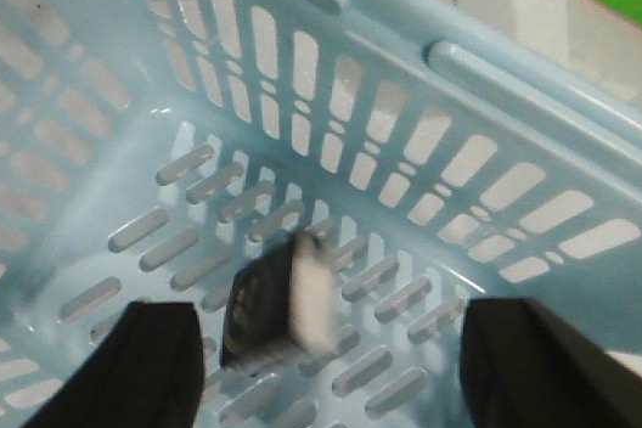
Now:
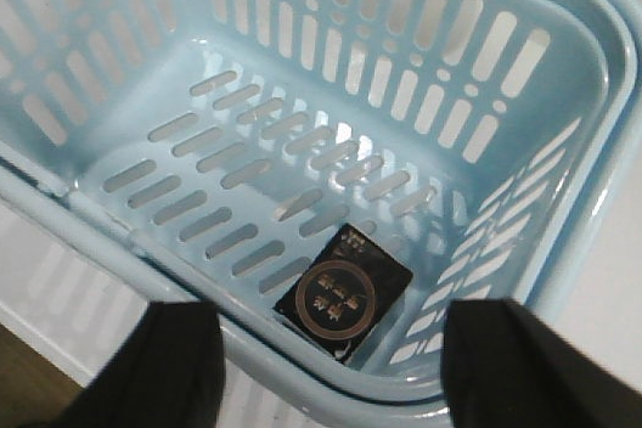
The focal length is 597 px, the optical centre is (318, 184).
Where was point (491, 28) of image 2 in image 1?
[554, 198]
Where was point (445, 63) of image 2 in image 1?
[483, 205]
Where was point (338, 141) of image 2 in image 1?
[342, 242]
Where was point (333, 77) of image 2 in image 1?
[334, 169]
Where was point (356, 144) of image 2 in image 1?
[365, 245]
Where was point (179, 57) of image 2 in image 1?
[140, 133]
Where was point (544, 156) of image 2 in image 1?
hidden
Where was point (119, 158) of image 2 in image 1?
[76, 277]
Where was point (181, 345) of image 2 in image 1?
on the gripper
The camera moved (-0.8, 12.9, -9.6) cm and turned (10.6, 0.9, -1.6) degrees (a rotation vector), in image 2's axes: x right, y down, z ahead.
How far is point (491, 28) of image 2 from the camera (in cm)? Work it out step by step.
Same point in image 1: (554, 198)
Lens distortion: small
With the camera's turn undone = (554, 198) rotated by (-10.6, -0.9, 1.6) degrees = (546, 316)
Shift in y = 316 - 28 = 288 px
Pixels from centre = 316 - 184 = 132 px
Depth = (focal length * move down - pixels from centre * move ahead) / shift = (597 * 12.9 - 132 * (-9.6)) / 288 = (7701.3 - (-1267.2)) / 288 = 8968.5 / 288 = 31.1 cm
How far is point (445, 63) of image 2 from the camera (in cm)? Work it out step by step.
Same point in image 1: (483, 205)
Lens distortion: small
With the camera's turn undone = (483, 205) rotated by (-10.6, -0.9, 1.6) degrees = (475, 322)
Shift in y = 322 - 63 = 259 px
Pixels from centre = 322 - 184 = 138 px
Depth = (focal length * move down - pixels from centre * move ahead) / shift = (597 * 12.9 - 138 * (-9.6)) / 259 = (7701.3 - (-1324.8)) / 259 = 9026.1 / 259 = 34.8 cm
